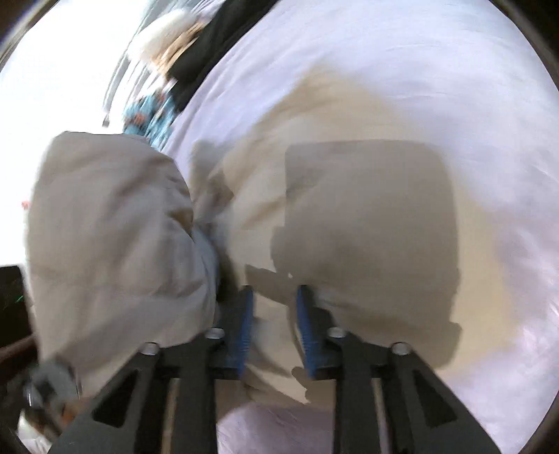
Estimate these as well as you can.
distance from camera to point (190, 363): 2.3 inches
distance from camera to point (426, 123): 4.0 inches
distance from camera to point (440, 249): 3.8 inches
